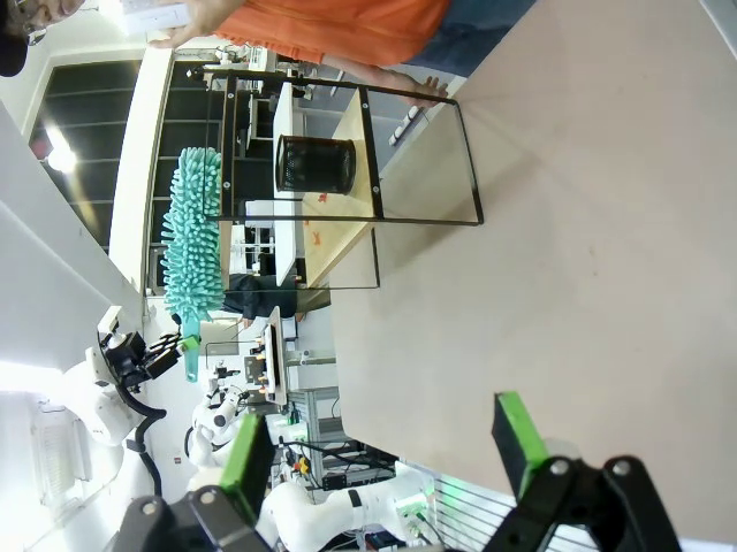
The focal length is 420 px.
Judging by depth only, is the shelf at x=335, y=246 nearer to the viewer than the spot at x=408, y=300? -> yes
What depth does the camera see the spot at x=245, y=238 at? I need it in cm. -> around 446.2 centimetres
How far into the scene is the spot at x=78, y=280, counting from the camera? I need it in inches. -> around 118.0 inches
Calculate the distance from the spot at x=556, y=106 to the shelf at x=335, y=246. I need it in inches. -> around 15.3 inches
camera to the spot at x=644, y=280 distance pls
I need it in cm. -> around 31.2 centimetres
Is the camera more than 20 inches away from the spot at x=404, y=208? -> yes
